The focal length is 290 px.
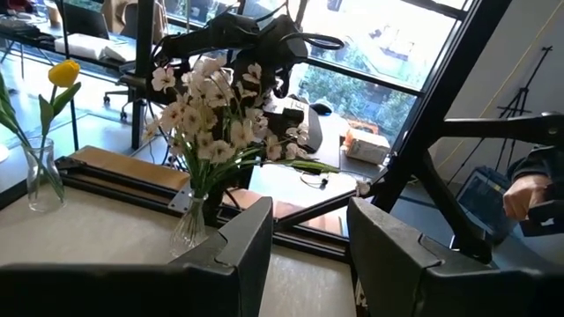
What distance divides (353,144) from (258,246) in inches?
123.54

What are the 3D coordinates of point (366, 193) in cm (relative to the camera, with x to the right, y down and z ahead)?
(16.4, 6.4, 57.7)

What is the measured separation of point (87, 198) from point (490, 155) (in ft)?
10.747

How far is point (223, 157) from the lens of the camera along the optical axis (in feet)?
1.442

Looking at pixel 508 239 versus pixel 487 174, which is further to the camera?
pixel 508 239

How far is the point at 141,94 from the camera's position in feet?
3.094

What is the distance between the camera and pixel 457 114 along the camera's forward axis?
275.7cm

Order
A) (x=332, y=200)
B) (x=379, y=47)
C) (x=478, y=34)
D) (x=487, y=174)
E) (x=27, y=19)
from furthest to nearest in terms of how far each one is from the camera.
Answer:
1. (x=379, y=47)
2. (x=487, y=174)
3. (x=27, y=19)
4. (x=332, y=200)
5. (x=478, y=34)

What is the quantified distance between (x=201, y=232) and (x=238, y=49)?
370 millimetres

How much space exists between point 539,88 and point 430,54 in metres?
0.960

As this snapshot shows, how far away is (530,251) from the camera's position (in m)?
2.680

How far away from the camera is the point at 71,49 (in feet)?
5.173

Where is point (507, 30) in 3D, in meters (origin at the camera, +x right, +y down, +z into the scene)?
(1.871, -1.104, 2.378)

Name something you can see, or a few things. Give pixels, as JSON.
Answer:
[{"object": "clear vase", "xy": [191, 225]}]

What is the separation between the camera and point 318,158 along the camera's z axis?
37.17 inches

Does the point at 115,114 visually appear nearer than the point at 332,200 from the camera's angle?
No

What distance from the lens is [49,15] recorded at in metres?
1.995

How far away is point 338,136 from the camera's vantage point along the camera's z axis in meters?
1.165
